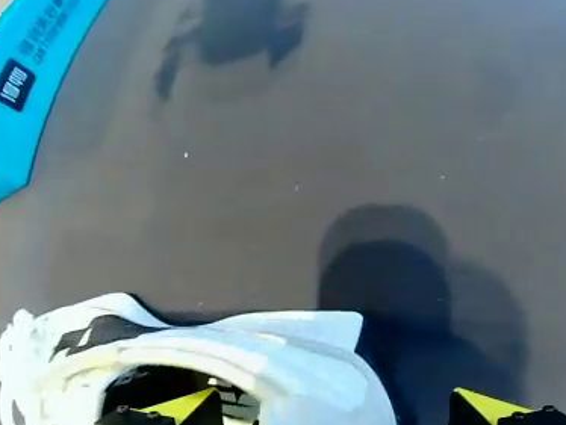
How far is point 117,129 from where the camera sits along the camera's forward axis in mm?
253

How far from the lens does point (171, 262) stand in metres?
0.198

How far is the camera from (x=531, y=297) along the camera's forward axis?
0.133 metres

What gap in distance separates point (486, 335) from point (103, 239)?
26.8cm

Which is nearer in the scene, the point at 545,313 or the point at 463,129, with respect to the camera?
the point at 545,313

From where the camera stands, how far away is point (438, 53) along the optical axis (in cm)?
19.3

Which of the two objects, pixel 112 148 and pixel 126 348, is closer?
pixel 126 348

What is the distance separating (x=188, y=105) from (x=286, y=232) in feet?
0.439

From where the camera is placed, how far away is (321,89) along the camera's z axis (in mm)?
205

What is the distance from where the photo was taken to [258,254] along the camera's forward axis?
0.600 feet

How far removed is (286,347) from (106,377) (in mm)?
64

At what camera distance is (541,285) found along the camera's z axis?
13.3 cm

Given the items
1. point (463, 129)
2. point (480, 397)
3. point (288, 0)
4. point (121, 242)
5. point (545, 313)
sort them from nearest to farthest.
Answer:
1. point (480, 397)
2. point (545, 313)
3. point (463, 129)
4. point (121, 242)
5. point (288, 0)

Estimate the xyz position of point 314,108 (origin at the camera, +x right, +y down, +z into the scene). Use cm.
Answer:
(1.8, -6.9, 20.2)

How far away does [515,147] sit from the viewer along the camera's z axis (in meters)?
0.160

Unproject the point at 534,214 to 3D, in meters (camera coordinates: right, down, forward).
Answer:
(0.145, -0.006, 0.145)

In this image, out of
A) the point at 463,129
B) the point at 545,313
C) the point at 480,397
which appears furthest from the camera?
the point at 463,129

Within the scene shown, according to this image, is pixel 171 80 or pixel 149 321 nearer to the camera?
pixel 149 321

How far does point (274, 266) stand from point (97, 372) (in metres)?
0.112

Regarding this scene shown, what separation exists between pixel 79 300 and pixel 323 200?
206 mm

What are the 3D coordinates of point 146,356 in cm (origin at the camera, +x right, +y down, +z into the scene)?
(-4.5, 4.2, 8.7)

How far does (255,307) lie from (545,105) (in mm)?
240

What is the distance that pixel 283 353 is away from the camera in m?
0.092
